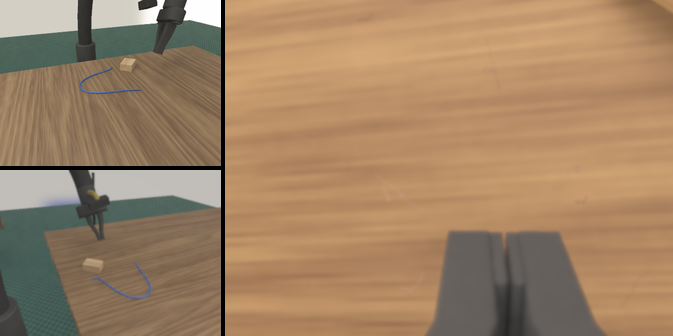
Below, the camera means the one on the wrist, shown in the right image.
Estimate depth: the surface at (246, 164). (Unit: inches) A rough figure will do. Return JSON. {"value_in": 8}
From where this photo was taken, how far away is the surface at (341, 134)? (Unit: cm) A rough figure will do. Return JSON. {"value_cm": 20}
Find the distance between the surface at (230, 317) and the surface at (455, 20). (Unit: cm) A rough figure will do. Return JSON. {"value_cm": 13}
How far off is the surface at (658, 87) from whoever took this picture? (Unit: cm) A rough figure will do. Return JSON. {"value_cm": 18}
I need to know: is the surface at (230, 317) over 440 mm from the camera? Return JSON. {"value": false}
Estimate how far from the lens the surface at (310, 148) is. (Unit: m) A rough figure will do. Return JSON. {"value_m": 0.21}
